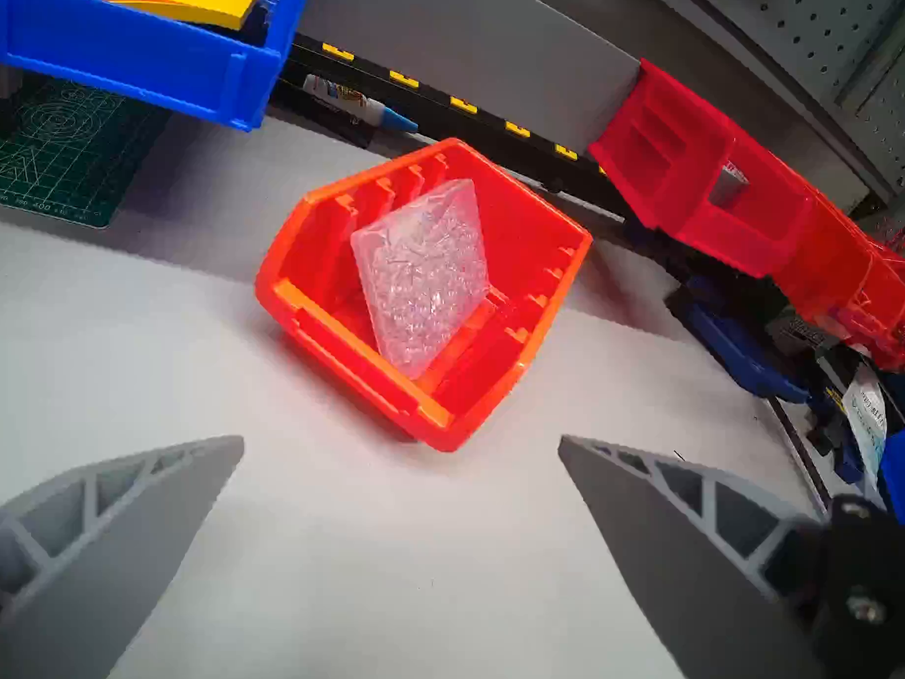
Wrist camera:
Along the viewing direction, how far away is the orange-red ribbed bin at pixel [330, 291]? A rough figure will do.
Maybe 23 centimeters.
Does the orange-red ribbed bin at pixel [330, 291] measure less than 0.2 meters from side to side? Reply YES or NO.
YES
